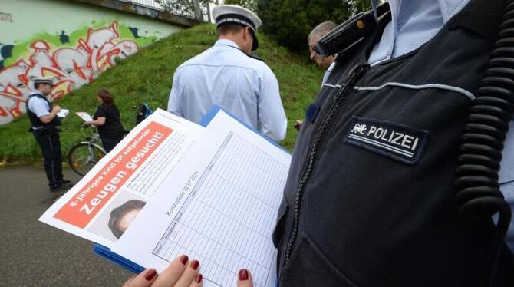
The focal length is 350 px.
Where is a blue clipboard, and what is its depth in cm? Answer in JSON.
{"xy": [139, 267], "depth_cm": 40.9}
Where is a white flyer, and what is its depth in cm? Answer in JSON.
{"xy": [123, 179], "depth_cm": 45.0}
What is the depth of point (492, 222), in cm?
31.2
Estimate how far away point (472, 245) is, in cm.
31.5
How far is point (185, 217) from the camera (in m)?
0.437
